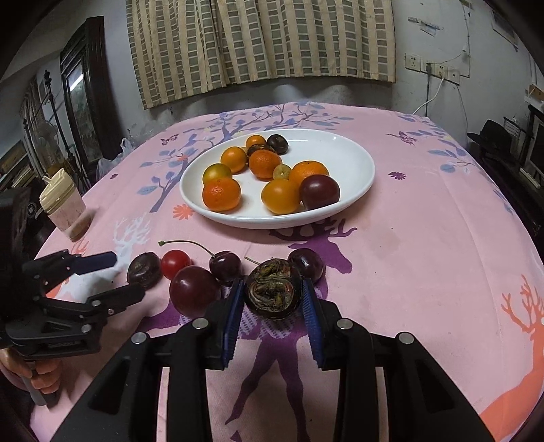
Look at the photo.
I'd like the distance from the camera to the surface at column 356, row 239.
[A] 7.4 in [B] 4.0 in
[A] 7.4 in
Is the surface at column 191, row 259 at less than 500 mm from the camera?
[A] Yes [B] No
[A] Yes
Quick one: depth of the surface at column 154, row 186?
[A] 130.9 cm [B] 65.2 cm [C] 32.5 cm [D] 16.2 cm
[C] 32.5 cm
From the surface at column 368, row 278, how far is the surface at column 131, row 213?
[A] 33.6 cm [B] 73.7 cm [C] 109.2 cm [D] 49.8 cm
[A] 33.6 cm
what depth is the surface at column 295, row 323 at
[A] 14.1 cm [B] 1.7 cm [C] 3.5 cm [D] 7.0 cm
[A] 14.1 cm
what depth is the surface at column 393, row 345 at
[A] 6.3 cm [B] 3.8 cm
[A] 6.3 cm
